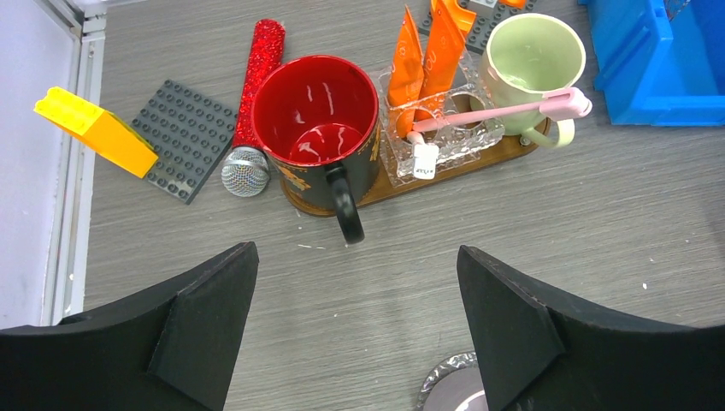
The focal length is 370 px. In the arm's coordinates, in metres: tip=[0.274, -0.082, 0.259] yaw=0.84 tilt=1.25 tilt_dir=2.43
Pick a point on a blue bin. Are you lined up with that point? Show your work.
Blue bin: at (660, 56)
Where the gripper would land if lowered vertically: (371, 313)
Error right in the picture ≈ 0.276 m
Error up in the picture ≈ 0.218 m
Picture right, in the arm's axes = (cos(yaw), sin(yaw)) = (cos(0.84), sin(0.84)) = (0.667, 0.745)
Picture up, in the arm's axes = (-sin(yaw), cos(yaw)) = (-0.745, 0.667)
Move = error right × picture right + error up × picture up = 0.276 × (0.667, 0.745) + 0.218 × (-0.745, 0.667) = (0.022, 0.351) m
Goal = tip + move = (0.274, -0.082) + (0.022, 0.351) = (0.296, 0.269) m
Length of the move = √(0.022² + 0.351²) = 0.352 m
Lined up (within 0.02 m)? 0.352 ≥ 0.02, so no
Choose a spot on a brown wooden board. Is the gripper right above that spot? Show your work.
Brown wooden board: at (507, 150)
Where the gripper would land if lowered vertically: (371, 313)
Error right in the picture ≈ 0.149 m
Error up in the picture ≈ 0.165 m
Picture right, in the arm's axes = (cos(yaw), sin(yaw)) = (cos(0.84), sin(0.84)) = (0.667, 0.745)
Picture up, in the arm's axes = (-sin(yaw), cos(yaw)) = (-0.745, 0.667)
Move = error right × picture right + error up × picture up = 0.149 × (0.667, 0.745) + 0.165 × (-0.745, 0.667) = (-0.024, 0.221) m
Goal = tip + move = (0.274, -0.082) + (-0.024, 0.221) = (0.250, 0.139) m
Length of the move = √((-0.024)² + 0.221²) = 0.222 m
Lined up (within 0.02 m)? 0.222 ≥ 0.02, so no
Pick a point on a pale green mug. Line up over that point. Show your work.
Pale green mug: at (534, 57)
Where the gripper would land if lowered vertically: (371, 313)
Error right in the picture ≈ 0.173 m
Error up in the picture ≈ 0.243 m
Picture right, in the arm's axes = (cos(yaw), sin(yaw)) = (cos(0.84), sin(0.84)) = (0.667, 0.745)
Picture up, in the arm's axes = (-sin(yaw), cos(yaw)) = (-0.745, 0.667)
Move = error right × picture right + error up × picture up = 0.173 × (0.667, 0.745) + 0.243 × (-0.745, 0.667) = (-0.066, 0.291) m
Goal = tip + move = (0.274, -0.082) + (-0.066, 0.291) = (0.208, 0.209) m
Length of the move = √((-0.066)² + 0.291²) = 0.298 m
Lined up before moving (within 0.02 m)? 0.298 ≥ 0.02, so no
